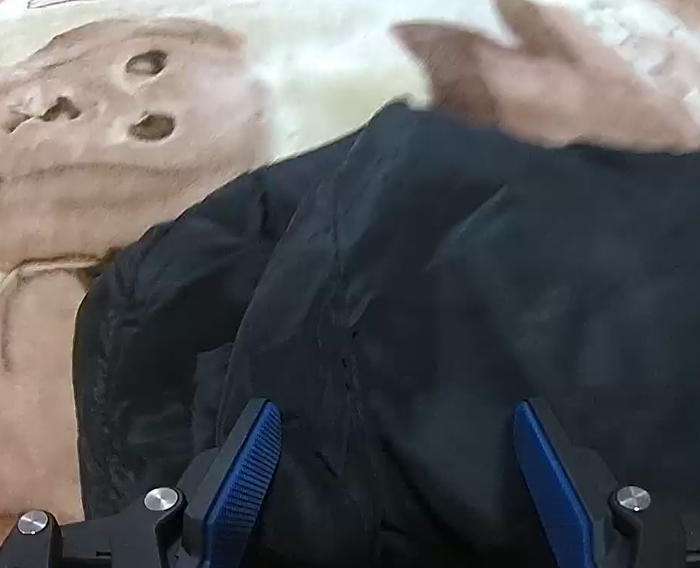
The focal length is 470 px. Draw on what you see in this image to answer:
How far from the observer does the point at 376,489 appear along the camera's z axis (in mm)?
117

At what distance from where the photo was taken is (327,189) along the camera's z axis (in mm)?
176

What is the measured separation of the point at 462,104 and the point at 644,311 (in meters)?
0.227

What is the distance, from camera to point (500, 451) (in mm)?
118

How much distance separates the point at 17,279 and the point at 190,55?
0.672ft

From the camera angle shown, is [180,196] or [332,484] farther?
[180,196]

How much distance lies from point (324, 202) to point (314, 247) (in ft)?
0.078

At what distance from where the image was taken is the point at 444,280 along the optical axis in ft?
0.495

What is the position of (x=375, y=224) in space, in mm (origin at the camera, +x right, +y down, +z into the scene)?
(8, -20, 160)

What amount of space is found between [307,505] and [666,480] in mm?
105

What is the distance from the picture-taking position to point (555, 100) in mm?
340

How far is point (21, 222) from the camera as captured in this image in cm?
22.3

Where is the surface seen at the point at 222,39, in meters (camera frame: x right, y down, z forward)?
(-0.104, -0.189, 0.327)

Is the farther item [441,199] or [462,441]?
[441,199]

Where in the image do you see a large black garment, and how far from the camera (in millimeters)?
(559, 284), 149 millimeters

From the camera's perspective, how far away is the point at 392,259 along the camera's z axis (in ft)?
0.508

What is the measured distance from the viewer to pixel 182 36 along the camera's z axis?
324 mm
